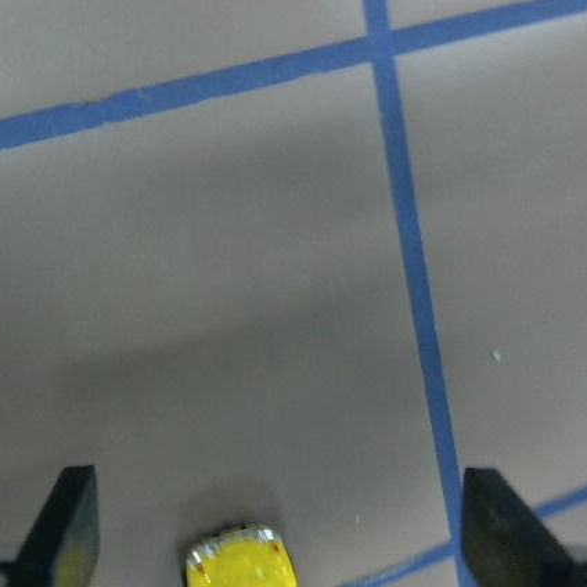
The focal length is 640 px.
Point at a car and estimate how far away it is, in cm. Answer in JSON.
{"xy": [244, 555], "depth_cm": 28.1}
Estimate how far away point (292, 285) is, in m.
0.264
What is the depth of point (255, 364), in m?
0.268
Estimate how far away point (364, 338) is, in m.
0.277
